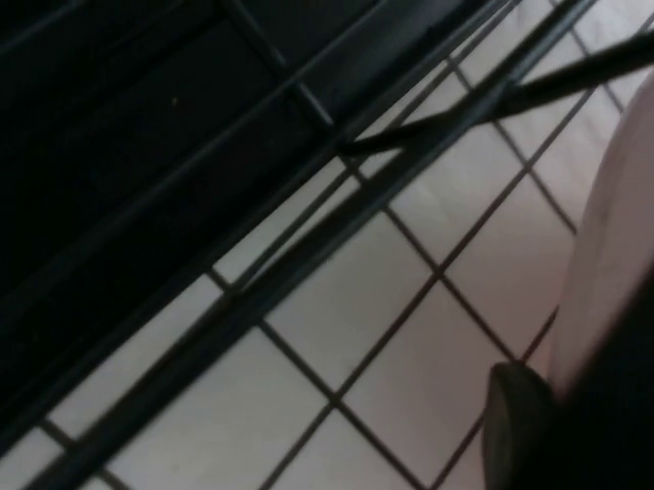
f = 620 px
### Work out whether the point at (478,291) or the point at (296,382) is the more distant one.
The point at (478,291).

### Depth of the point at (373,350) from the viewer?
167 millimetres.

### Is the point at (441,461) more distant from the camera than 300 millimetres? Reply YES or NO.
NO.

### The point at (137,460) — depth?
141 millimetres.

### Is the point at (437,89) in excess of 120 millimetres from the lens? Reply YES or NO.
YES.

